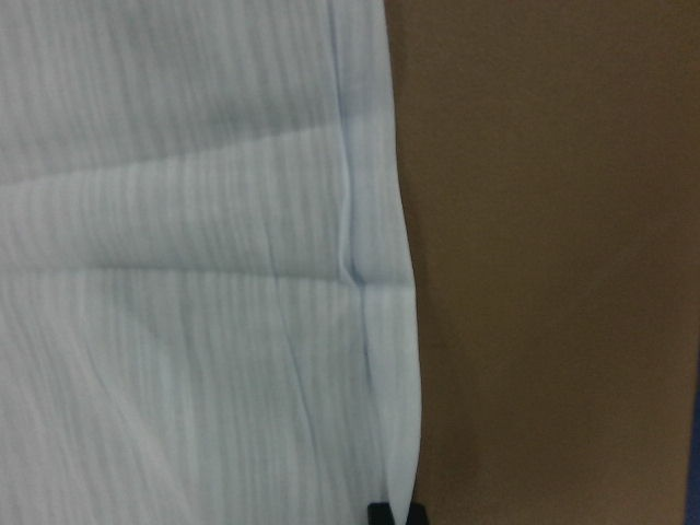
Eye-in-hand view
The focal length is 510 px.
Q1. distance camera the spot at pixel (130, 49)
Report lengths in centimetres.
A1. 14.0 cm

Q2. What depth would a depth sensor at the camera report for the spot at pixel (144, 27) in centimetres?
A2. 13.8 cm

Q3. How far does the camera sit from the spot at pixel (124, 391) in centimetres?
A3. 15.2 cm

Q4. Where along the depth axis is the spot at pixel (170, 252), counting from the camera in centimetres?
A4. 14.7 cm

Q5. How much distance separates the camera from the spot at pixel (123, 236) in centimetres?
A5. 14.7 cm

